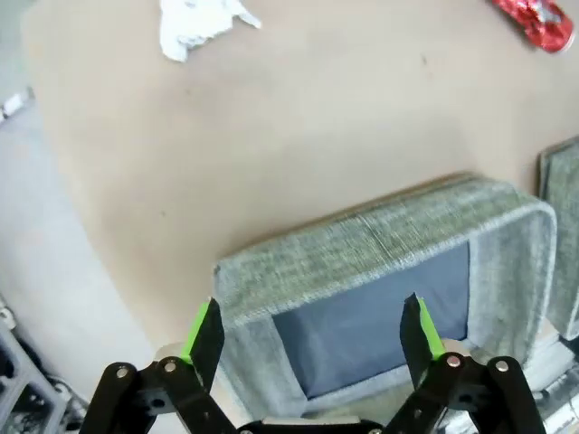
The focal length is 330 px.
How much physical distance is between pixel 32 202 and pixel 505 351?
1554 millimetres

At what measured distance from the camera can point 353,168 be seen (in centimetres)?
26.1

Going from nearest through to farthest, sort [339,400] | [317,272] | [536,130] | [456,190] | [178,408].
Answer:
[178,408], [317,272], [456,190], [536,130], [339,400]

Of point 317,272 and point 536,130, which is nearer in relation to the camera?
point 317,272

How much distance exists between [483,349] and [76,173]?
0.468 metres

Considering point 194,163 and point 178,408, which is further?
point 194,163

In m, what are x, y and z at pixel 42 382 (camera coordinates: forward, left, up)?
(1.187, 1.312, -0.841)

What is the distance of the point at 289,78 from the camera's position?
0.758ft

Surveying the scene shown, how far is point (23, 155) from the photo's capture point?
98.7cm

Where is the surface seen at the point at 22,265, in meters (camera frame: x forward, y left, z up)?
(1.145, 1.270, -0.205)

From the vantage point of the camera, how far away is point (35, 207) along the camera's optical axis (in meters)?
1.069

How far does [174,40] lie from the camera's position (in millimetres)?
204

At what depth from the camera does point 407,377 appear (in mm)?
340

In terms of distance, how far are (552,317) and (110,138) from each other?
0.509 metres

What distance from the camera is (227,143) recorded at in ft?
0.791

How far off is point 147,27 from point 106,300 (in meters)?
1.358

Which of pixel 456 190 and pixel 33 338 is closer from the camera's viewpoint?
pixel 456 190

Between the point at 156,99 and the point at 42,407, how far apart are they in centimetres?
188.4

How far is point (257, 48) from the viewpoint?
0.724 ft

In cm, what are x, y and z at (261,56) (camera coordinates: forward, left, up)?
(22.3, 2.4, 12.3)

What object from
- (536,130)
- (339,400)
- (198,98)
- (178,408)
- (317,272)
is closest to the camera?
(178,408)

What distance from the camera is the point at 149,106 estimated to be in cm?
22.3
